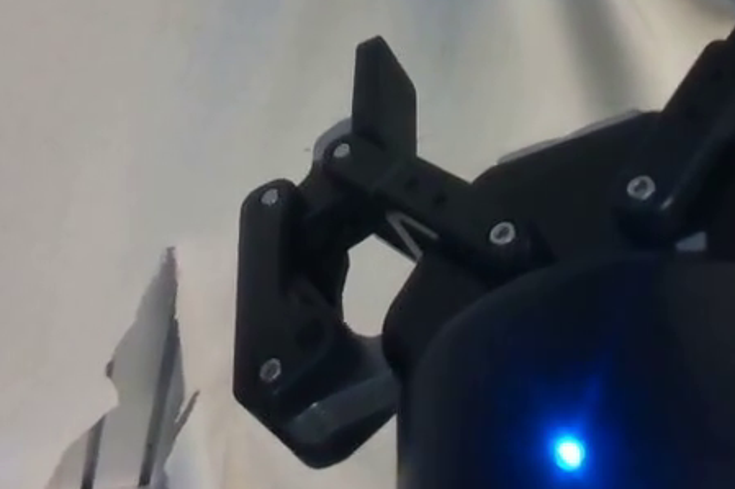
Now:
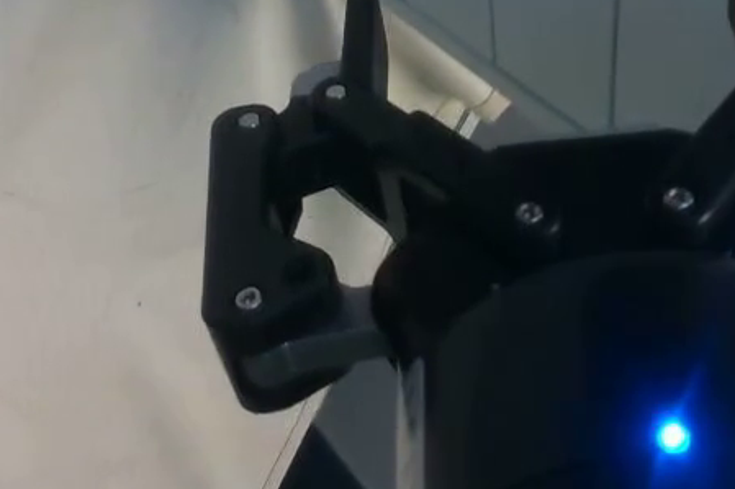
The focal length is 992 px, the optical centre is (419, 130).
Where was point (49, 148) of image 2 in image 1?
[334, 107]
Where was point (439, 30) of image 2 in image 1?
out of view
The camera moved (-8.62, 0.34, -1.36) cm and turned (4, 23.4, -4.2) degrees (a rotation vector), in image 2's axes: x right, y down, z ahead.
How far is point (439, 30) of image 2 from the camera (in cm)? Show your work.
In image 1: out of view, so can't triangulate
Depth by eye ≈ 50.8 cm
